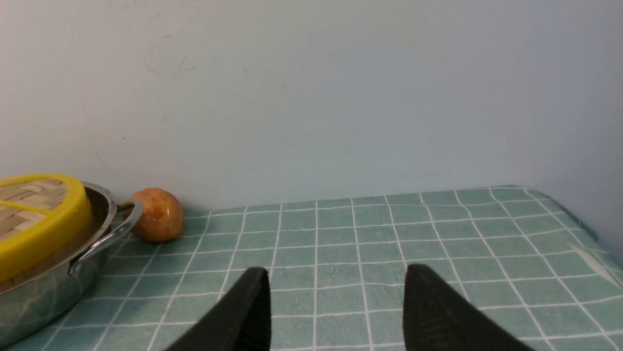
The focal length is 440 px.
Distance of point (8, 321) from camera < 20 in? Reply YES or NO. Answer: YES
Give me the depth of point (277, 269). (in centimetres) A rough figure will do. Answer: 47 cm
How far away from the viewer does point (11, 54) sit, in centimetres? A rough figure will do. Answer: 51 cm
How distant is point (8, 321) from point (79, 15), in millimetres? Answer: 329 mm
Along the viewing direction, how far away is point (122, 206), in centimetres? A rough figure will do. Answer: 48 cm
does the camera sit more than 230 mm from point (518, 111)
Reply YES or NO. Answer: YES
